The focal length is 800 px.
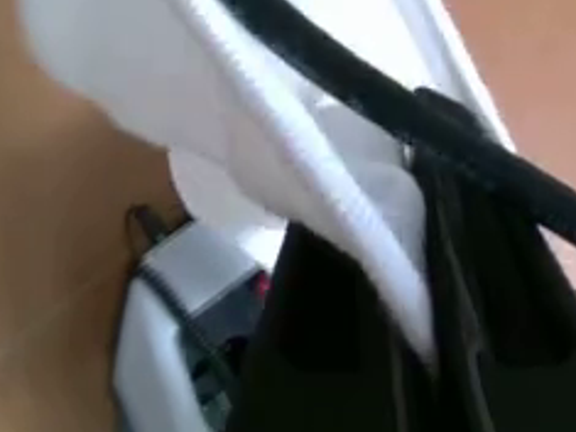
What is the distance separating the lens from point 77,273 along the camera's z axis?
1.236 metres

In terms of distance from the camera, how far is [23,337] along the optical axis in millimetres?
1221

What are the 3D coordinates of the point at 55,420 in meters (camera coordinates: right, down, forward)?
(-0.342, 0.301, 1.231)

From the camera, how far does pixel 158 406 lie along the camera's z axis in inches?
38.79

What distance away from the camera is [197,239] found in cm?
101.8

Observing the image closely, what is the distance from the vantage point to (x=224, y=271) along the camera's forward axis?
1014 millimetres

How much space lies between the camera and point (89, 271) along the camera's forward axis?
1.239 metres

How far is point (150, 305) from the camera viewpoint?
981 millimetres

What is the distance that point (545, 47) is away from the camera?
1362mm

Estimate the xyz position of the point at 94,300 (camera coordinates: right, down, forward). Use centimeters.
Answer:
(-29.0, 12.5, 124.2)

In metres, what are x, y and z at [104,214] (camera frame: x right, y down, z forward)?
(-0.277, -0.004, 1.243)

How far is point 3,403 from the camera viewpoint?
3.989 feet
